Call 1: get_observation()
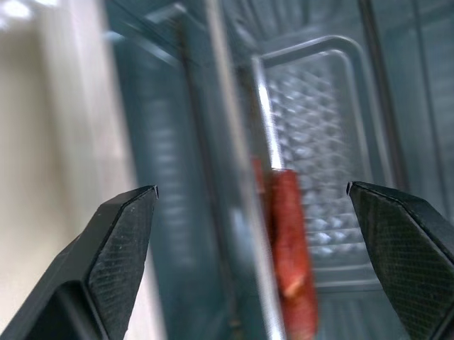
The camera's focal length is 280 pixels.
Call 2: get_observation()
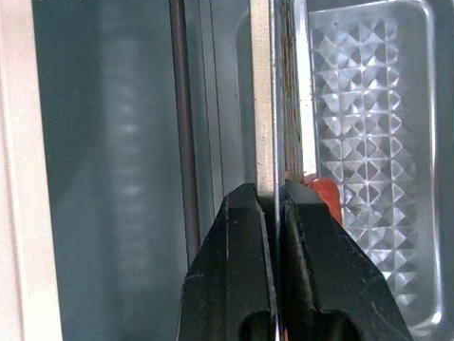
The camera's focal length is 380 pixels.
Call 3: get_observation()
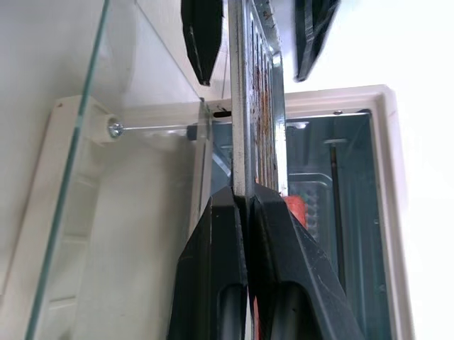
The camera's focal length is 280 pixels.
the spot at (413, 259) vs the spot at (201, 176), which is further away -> the spot at (201, 176)
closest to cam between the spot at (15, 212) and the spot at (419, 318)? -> the spot at (15, 212)
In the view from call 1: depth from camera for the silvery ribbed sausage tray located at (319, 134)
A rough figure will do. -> ~32 cm
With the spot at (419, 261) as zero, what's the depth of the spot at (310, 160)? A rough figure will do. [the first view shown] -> ~26 cm
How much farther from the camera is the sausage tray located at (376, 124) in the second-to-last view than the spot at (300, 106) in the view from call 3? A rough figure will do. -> 6 cm
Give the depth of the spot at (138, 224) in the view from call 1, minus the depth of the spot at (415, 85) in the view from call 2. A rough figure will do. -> -24 cm
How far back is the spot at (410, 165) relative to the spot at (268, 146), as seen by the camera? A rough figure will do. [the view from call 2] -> ~24 cm
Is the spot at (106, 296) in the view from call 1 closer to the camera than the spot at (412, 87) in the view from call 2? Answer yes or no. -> yes
